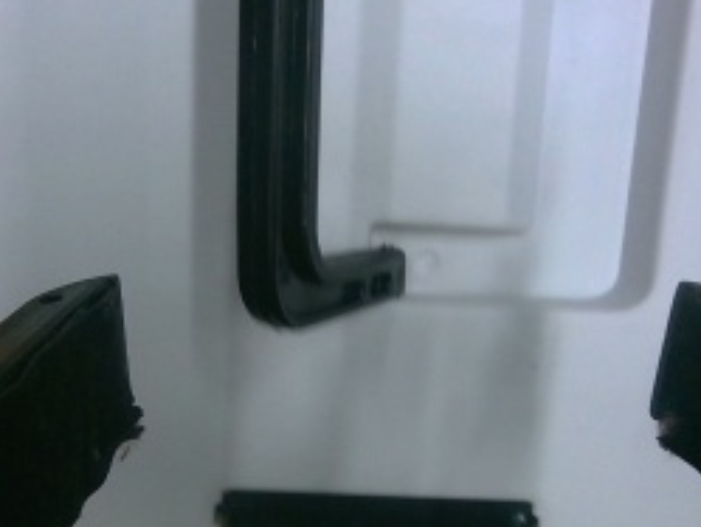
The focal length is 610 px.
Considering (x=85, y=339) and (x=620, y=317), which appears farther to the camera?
(x=620, y=317)

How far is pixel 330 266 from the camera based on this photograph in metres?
0.12

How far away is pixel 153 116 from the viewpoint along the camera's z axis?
0.12m

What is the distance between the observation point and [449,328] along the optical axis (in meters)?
0.13

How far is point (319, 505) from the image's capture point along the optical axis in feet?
0.43

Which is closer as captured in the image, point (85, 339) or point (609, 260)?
point (85, 339)

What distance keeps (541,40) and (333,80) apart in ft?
0.14

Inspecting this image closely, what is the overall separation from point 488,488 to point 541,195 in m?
0.07

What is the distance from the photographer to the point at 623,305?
13.1 cm

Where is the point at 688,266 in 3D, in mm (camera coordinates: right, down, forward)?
(71, 1, 130)

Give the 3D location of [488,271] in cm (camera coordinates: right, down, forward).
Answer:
(2.9, 0.2, 13.0)

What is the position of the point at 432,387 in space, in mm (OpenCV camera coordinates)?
(18, 27, 132)

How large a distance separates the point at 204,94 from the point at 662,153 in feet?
0.31

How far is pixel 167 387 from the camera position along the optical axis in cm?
13.0

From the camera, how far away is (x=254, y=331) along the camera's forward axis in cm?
12.9

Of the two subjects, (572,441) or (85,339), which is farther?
(572,441)

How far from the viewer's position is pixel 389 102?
12.3 centimetres

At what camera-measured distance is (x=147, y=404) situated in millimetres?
131

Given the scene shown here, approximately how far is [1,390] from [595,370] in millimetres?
114

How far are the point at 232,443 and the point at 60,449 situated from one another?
60mm
